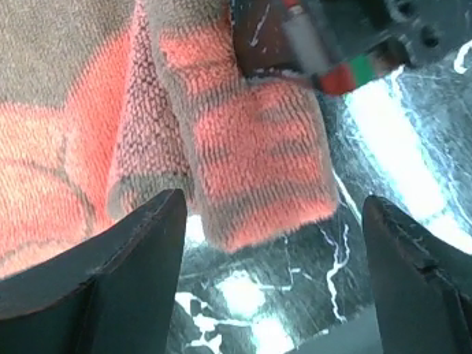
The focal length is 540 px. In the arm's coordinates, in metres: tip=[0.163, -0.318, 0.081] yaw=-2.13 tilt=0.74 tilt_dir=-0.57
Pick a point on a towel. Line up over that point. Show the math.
Towel: at (40, 75)
Where the gripper would land: (274, 193)
Gap right in the picture ≈ -0.087 m
Gap up in the picture ≈ 0.036 m
Picture right, in the arm's axes = (cos(yaw), sin(yaw)) = (cos(-2.13), sin(-2.13)) = (-0.531, -0.848)
Picture up, in the arm's axes = (-sin(yaw), cos(yaw)) = (0.848, -0.531)
Move = gap right · picture right + gap up · picture up = -0.087 · (-0.531, -0.848) + 0.036 · (0.848, -0.531) = (0.077, 0.055) m
Target = tip + move = (0.163, -0.318) + (0.077, 0.055) = (0.240, -0.263) m
Length of the move = √(0.077² + 0.055²) = 0.095 m
Lined up already (within 0.02 m)? 0.095 ≥ 0.02, so no
